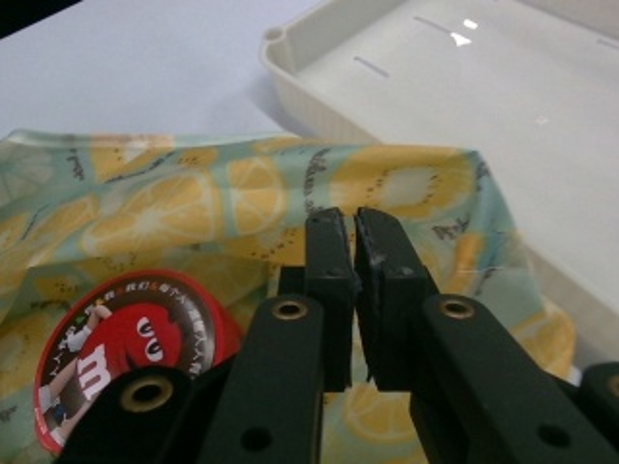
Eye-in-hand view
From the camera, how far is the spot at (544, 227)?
21.2cm
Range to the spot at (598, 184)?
22.0cm
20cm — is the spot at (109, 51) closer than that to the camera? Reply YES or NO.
NO
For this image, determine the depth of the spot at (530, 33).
29.3cm
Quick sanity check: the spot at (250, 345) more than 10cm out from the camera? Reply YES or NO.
NO
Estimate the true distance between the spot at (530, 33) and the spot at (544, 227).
16.6cm
